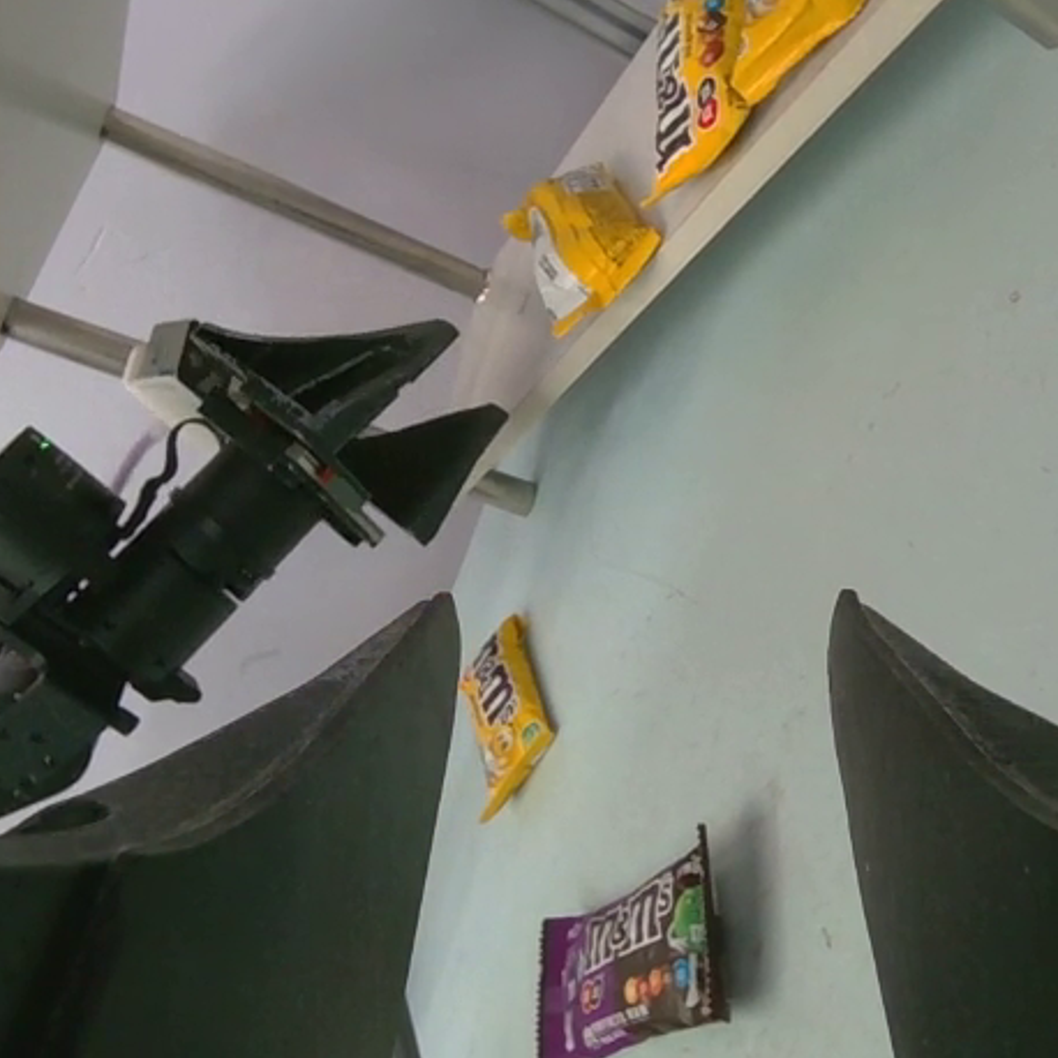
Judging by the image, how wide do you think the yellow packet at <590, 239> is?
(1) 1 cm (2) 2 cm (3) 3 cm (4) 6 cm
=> 4
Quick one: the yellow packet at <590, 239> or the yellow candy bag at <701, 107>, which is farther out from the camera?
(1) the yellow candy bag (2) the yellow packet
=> 2
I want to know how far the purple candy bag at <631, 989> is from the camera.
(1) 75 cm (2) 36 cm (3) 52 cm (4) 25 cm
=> 2
